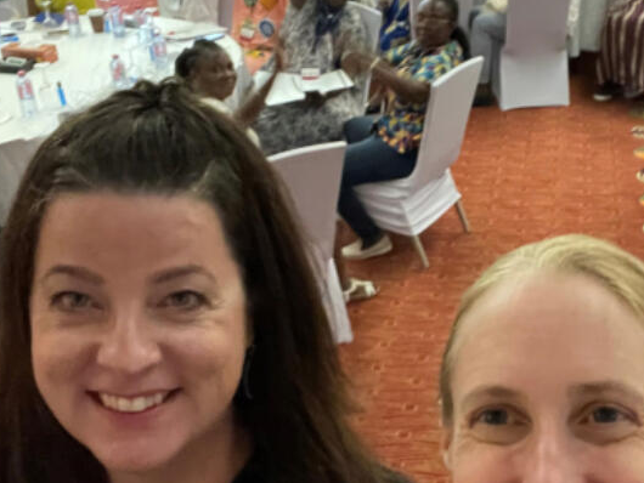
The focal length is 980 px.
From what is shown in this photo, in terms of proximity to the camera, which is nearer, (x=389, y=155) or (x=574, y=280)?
(x=574, y=280)

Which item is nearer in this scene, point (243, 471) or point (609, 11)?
point (243, 471)

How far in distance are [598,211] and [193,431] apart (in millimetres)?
4058

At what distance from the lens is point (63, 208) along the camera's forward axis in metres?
1.15

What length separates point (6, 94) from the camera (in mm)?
4465

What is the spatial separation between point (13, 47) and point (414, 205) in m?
2.08

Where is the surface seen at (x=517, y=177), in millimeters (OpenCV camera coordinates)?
(1083, -355, 5353)

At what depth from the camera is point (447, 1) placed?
4542 millimetres

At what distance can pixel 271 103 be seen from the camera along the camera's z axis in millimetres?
4613

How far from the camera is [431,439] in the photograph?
11.1ft

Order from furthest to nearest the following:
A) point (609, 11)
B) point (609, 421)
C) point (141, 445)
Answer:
1. point (609, 11)
2. point (141, 445)
3. point (609, 421)

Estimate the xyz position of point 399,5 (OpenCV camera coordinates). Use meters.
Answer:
(0.41, -1.23, 5.09)

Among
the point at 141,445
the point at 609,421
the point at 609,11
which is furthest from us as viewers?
the point at 609,11

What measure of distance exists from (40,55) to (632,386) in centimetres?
442

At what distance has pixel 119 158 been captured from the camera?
45.7 inches

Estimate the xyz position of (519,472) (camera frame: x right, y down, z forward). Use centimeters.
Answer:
(17, 20, 81)

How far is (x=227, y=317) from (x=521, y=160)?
459 cm

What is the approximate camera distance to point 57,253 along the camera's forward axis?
1.15 metres

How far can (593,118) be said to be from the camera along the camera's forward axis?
6.11 m

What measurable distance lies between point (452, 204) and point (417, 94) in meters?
0.68

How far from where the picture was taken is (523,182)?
5287 mm

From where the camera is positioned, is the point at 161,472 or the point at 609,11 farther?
the point at 609,11

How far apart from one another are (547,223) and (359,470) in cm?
374
